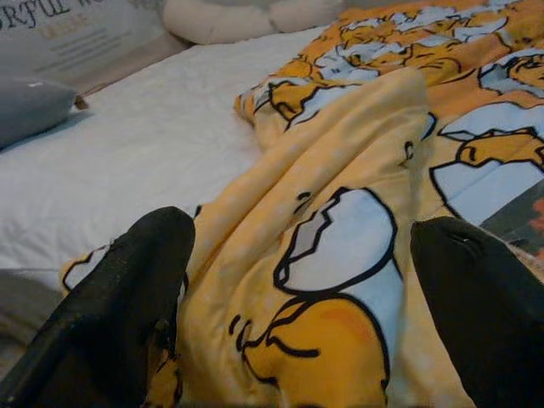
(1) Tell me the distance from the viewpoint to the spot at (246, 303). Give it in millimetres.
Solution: approx. 314 millimetres
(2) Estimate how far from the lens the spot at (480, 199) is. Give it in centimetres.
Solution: approx. 34.3 centimetres
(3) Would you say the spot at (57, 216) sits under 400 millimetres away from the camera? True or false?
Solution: false
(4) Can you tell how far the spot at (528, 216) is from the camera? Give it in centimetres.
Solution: approx. 30.8 centimetres
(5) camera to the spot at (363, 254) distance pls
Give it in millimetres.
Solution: approx. 279 millimetres
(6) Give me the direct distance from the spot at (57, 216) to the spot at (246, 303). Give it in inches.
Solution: approx. 16.6 inches
